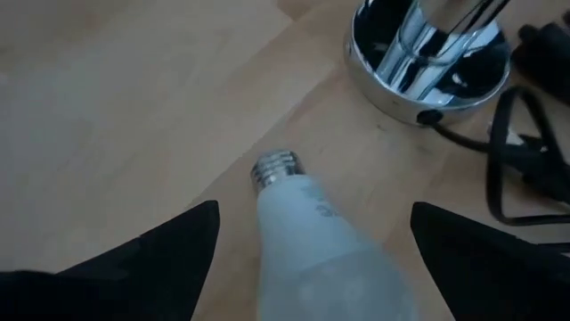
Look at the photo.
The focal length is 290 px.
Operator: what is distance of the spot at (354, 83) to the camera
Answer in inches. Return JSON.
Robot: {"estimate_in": 6.8}
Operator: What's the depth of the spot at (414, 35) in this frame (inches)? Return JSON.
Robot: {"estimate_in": 5.9}
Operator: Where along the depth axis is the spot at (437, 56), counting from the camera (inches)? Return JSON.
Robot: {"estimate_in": 6.0}
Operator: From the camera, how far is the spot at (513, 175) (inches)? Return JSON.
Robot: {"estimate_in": 6.4}
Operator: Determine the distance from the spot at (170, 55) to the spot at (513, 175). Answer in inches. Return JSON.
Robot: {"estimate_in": 8.2}
